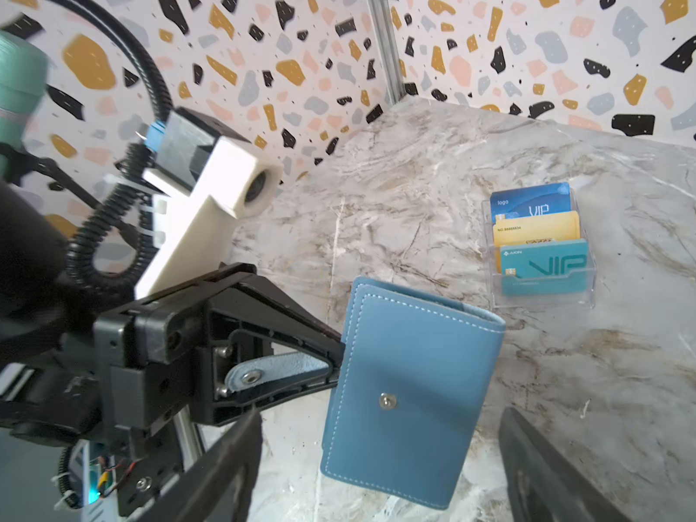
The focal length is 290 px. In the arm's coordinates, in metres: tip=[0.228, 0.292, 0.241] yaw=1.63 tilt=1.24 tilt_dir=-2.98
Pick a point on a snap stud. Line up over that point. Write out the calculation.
Snap stud: at (388, 401)
Where the gripper would land: (422, 474)
Gap right in the picture ≈ -0.010 m
Gap up in the picture ≈ 0.026 m
Picture right, in the arm's axes = (cos(yaw), sin(yaw)) = (cos(1.63), sin(1.63)) = (-0.059, 0.998)
Picture up, in the arm's axes = (-sin(yaw), cos(yaw)) = (-0.998, -0.059)
Move = gap right · picture right + gap up · picture up = -0.010 · (-0.059, 0.998) + 0.026 · (-0.998, -0.059) = (-0.025, -0.012) m
New position = tip + move = (0.228, 0.292) + (-0.025, -0.012) = (0.203, 0.280) m
Distance to move = √((-0.025)² + (-0.012)²) = 0.028 m
Already lined up (within 0.02 m)? 0.028 ≥ 0.02, so no
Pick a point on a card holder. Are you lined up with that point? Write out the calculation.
Card holder: at (413, 394)
Where the gripper would land: (422, 474)
Gap right in the picture ≈ 0.004 m
Gap up in the picture ≈ 0.027 m
Picture right, in the arm's axes = (cos(yaw), sin(yaw)) = (cos(1.63), sin(1.63)) = (-0.059, 0.998)
Picture up, in the arm's axes = (-sin(yaw), cos(yaw)) = (-0.998, -0.059)
Move = gap right · picture right + gap up · picture up = 0.004 · (-0.059, 0.998) + 0.027 · (-0.998, -0.059) = (-0.027, 0.002) m
New position = tip + move = (0.228, 0.292) + (-0.027, 0.002) = (0.201, 0.294) m
Distance to move = √((-0.027)² + 0.002²) = 0.027 m
Lined up (within 0.02 m)? 0.027 ≥ 0.02, so no
